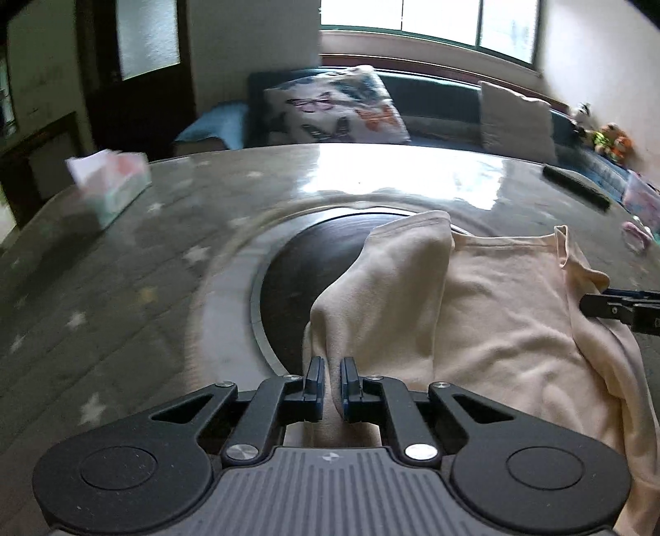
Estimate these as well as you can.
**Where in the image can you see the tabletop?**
(124, 289)

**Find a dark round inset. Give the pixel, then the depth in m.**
(305, 264), 0.260m

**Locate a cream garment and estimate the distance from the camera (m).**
(507, 326), 0.206m

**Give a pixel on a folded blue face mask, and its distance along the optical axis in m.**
Not in frame

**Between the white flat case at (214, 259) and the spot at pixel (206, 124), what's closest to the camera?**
White flat case not visible

